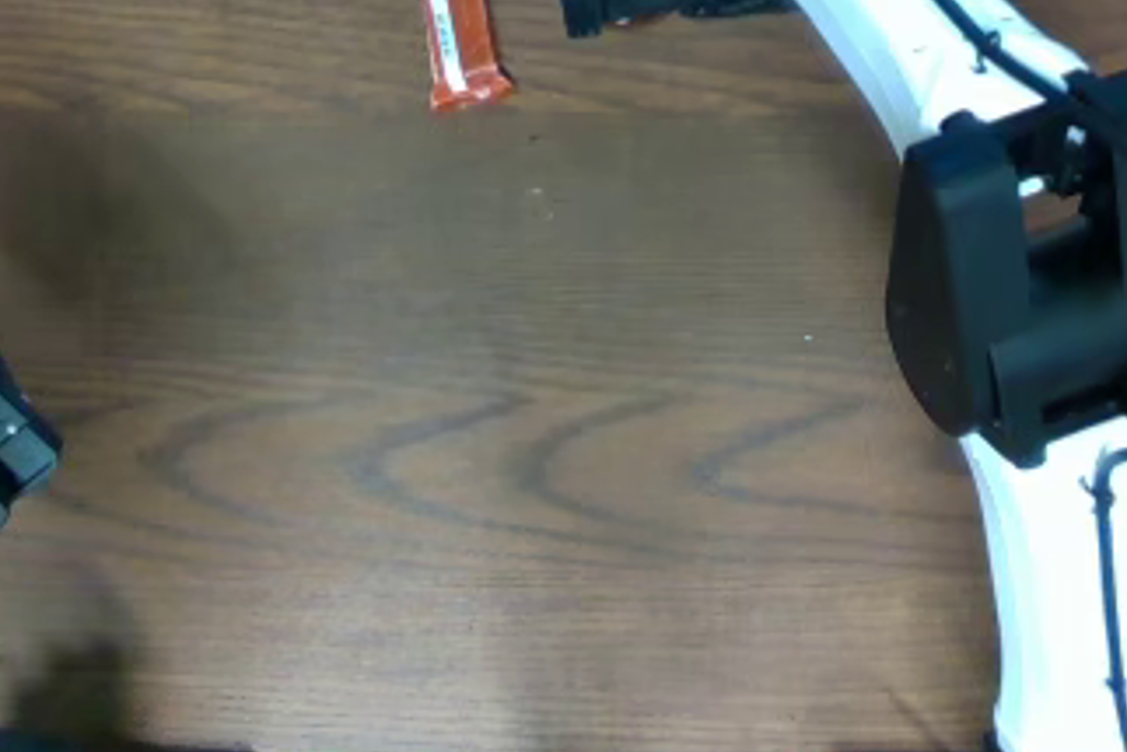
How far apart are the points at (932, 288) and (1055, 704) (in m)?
0.21
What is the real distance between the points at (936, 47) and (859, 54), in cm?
4.7
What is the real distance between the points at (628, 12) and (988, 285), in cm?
34.0
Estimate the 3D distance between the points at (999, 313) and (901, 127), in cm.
8.3
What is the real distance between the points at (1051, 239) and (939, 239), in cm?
7.2
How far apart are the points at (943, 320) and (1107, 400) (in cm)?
9.0
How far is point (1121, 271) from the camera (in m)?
0.58
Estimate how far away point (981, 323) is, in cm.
55.6
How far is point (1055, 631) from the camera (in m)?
0.63
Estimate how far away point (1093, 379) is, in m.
0.58
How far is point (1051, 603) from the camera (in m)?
0.63
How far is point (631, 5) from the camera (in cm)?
85.0
